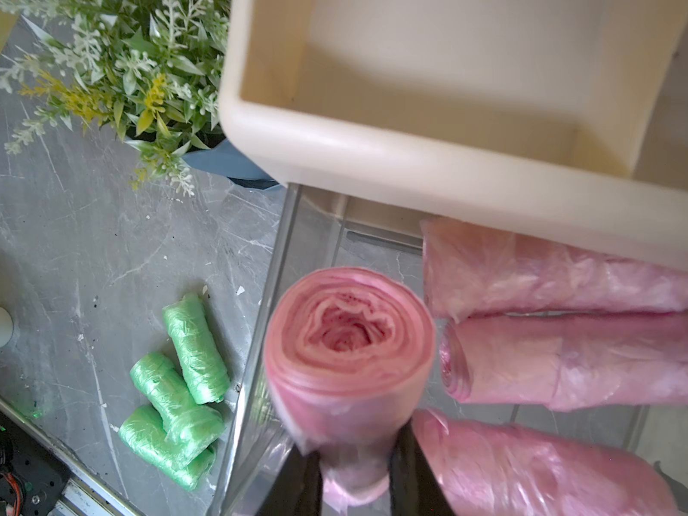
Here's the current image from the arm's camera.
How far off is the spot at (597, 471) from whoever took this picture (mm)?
roughly 114mm
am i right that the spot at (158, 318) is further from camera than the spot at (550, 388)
yes
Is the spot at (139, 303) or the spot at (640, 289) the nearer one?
the spot at (640, 289)
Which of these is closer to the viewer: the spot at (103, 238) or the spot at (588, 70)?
the spot at (588, 70)
